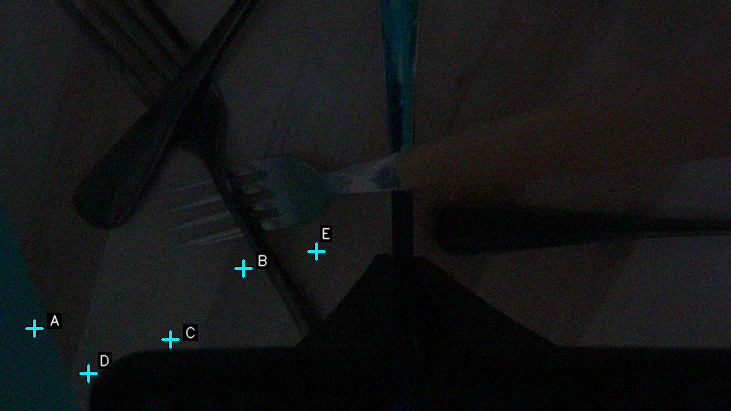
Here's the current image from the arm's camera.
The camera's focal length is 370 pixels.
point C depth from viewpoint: 5.9 inches
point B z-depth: 5.5 inches
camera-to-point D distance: 6.0 inches
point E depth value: 5.5 inches
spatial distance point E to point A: 4.5 inches
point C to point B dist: 1.8 inches
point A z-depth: 5.6 inches
